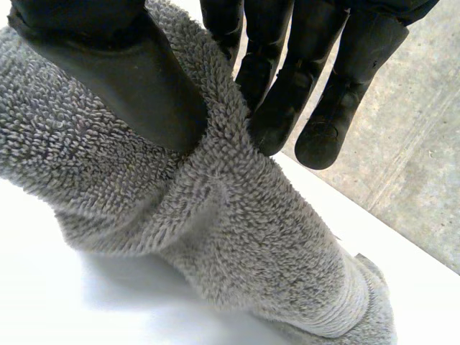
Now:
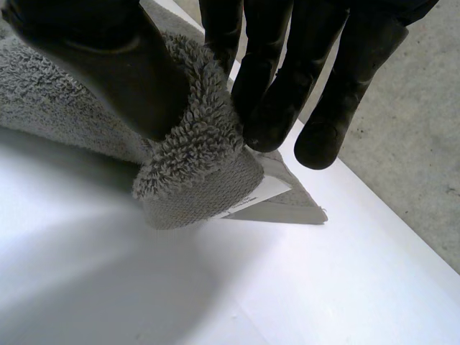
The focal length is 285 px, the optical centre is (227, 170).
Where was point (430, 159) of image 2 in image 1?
out of view
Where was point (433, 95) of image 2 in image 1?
out of view
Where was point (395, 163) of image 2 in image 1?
out of view
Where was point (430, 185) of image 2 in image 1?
out of view
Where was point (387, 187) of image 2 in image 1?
out of view
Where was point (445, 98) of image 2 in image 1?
out of view
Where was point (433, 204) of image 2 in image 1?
out of view
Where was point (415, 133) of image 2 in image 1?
out of view
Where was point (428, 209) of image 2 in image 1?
out of view
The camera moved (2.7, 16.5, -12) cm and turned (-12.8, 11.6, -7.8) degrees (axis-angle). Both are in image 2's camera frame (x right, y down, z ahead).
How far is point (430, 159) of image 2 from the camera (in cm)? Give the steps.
Match in image 1: out of view, so can't triangulate
Estimated depth: about 56.2 cm
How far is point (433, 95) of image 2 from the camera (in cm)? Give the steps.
Match in image 1: out of view, so can't triangulate
Estimated depth: about 54.7 cm
